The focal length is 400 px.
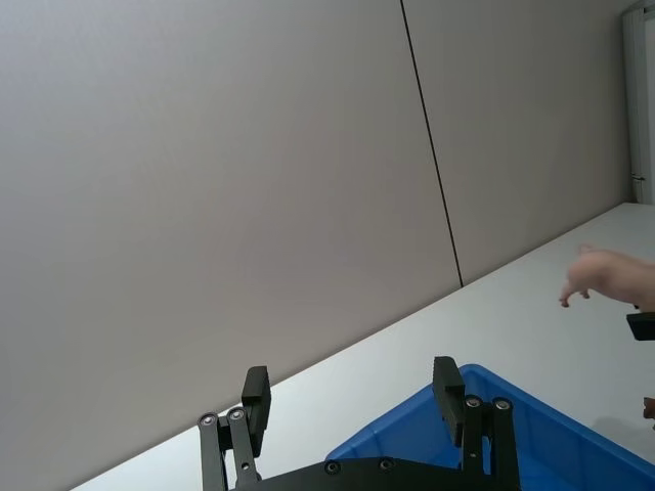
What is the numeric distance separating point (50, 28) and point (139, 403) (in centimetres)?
44.4

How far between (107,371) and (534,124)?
0.74m

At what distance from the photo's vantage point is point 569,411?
1.306ft

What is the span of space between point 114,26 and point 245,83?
0.15 metres

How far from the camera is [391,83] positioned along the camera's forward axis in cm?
57.4

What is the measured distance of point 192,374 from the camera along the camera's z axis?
535mm

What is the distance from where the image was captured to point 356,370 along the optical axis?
55.5 centimetres

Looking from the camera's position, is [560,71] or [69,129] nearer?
[69,129]

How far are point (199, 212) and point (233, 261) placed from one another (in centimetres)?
7.8

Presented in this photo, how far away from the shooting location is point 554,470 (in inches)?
13.19

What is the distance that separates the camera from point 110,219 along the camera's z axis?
467 mm

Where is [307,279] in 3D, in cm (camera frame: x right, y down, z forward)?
(-3.1, 5.8, 57.7)

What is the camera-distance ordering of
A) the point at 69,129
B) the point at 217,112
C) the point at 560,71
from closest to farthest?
the point at 69,129 < the point at 217,112 < the point at 560,71

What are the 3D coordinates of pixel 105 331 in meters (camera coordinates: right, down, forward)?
(-0.270, 0.112, 0.484)

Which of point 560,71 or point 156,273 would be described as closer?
point 156,273

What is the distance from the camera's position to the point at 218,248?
52.1 cm

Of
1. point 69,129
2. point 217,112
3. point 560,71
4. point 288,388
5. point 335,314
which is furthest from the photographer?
point 560,71

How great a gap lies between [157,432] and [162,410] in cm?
3.0

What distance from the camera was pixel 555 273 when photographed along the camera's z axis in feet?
2.09

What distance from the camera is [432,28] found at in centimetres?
58.1

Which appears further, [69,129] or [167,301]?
[167,301]

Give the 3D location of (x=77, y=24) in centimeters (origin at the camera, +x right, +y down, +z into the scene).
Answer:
(-26.7, -22.9, 42.4)

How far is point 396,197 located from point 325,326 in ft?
0.72
